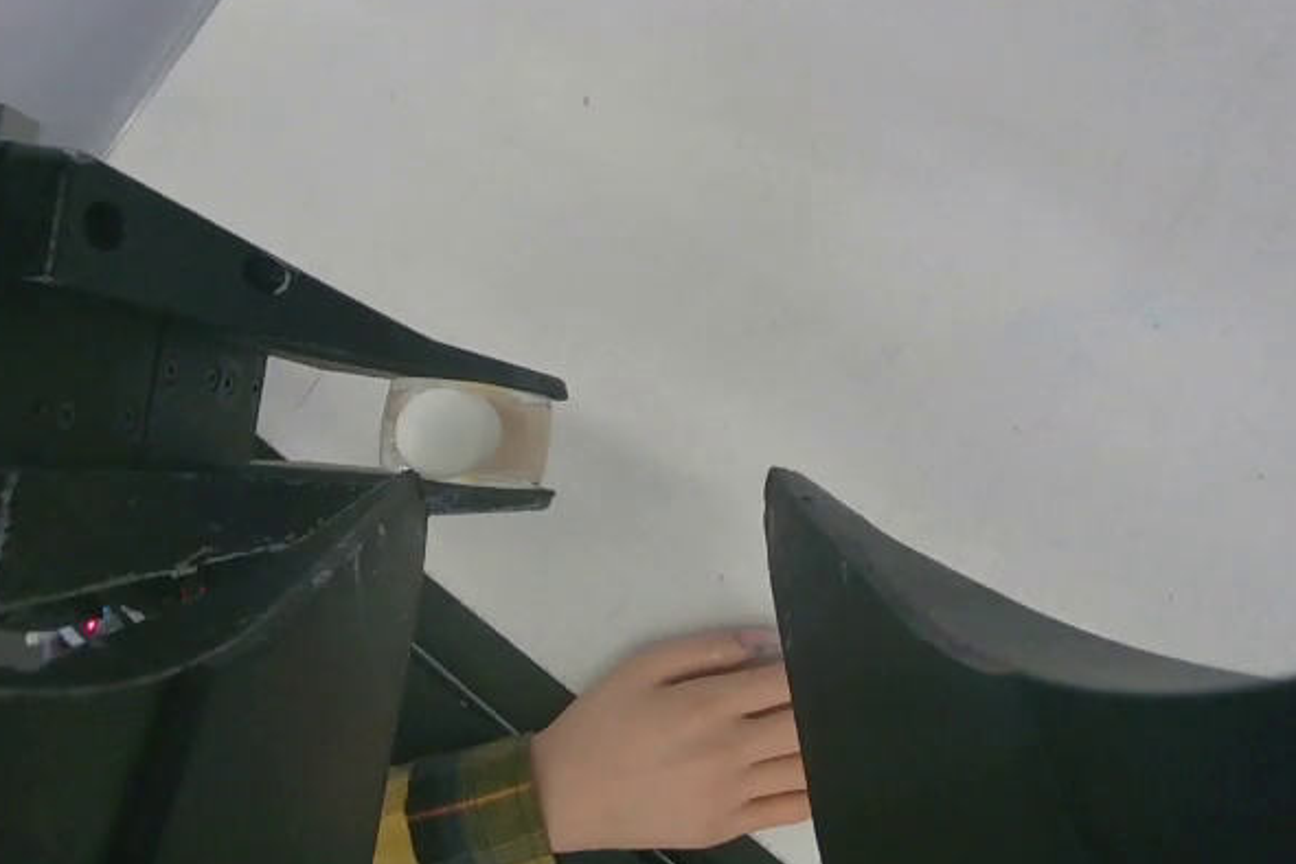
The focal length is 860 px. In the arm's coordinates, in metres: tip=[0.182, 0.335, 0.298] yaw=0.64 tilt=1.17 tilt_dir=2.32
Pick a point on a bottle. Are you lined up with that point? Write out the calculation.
Bottle: at (465, 430)
Where the gripper would land if it went straight down: (756, 574)
Gap right in the picture ≈ -0.035 m
Gap up in the picture ≈ 0.017 m
Picture right, in the arm's axes = (cos(yaw), sin(yaw)) = (cos(0.64), sin(0.64)) = (0.802, 0.597)
Picture up, in the arm's axes = (-sin(yaw), cos(yaw)) = (-0.597, 0.802)
Move = gap right × picture right + gap up × picture up = -0.035 × (0.802, 0.597) + 0.017 × (-0.597, 0.802) = (-0.038, -0.007) m
Goal = tip + move = (0.182, 0.335) + (-0.038, -0.007) = (0.144, 0.328) m
Length of the move = √((-0.038)² + (-0.007)²) = 0.039 m
Lined up (within 0.02 m)? 0.039 ≥ 0.02, so no
